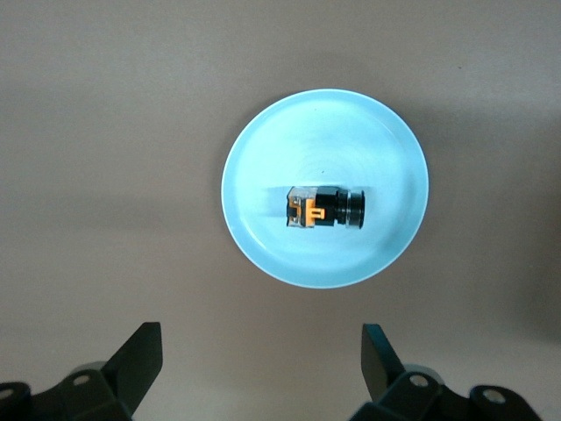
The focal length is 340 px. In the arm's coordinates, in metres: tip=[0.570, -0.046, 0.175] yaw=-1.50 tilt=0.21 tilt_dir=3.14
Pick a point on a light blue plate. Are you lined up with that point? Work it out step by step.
Light blue plate: at (337, 138)
Going straight down, the gripper lands at: (275, 224)
Gap right in the picture ≈ 0.058 m
Gap up in the picture ≈ 0.082 m
Picture right, in the arm's axes = (cos(yaw), sin(yaw)) = (cos(-1.50), sin(-1.50)) = (0.071, -0.997)
Picture up, in the arm's axes = (-sin(yaw), cos(yaw)) = (0.997, 0.071)
Move = gap right * picture right + gap up * picture up = 0.058 * (0.071, -0.997) + 0.082 * (0.997, 0.071) = (0.086, -0.052) m
New position = tip + move = (0.570, -0.046) + (0.086, -0.052) = (0.656, -0.098) m
Length of the move = sqrt(0.086^2 + (-0.052)^2) = 0.100 m
Lined up (within 0.02 m)? 0.100 >= 0.02, so no
